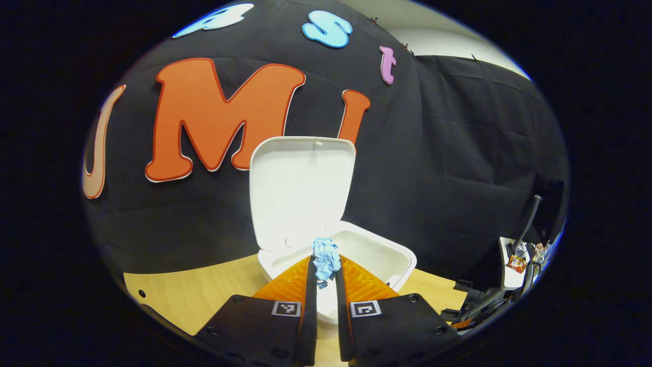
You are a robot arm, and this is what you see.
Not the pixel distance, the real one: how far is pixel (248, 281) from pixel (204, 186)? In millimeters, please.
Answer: about 349 millimeters
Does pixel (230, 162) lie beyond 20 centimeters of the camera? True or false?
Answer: true
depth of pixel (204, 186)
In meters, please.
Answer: about 0.292 meters
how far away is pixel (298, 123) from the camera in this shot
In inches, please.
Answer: about 15.6 inches
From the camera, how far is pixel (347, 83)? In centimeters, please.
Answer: about 43.9 centimeters
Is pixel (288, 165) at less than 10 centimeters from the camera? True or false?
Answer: false
